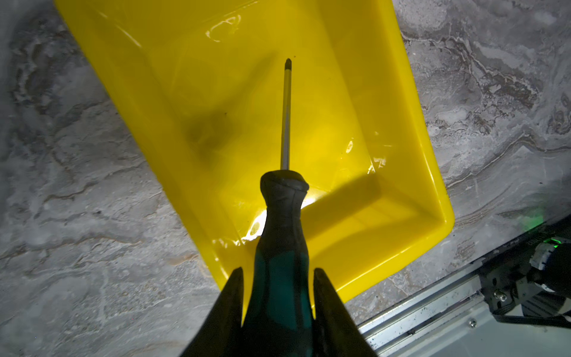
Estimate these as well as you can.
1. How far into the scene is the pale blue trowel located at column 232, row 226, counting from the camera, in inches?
I can't tell, because I don't see any pale blue trowel.
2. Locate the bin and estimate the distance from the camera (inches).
column 191, row 77, 7.0 inches
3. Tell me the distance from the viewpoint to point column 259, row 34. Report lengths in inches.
The z-distance from the camera to point column 259, row 34 is 7.2 inches.
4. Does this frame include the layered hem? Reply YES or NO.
NO.
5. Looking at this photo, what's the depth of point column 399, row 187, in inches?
From the viewpoint of this photo, point column 399, row 187 is 7.5 inches away.
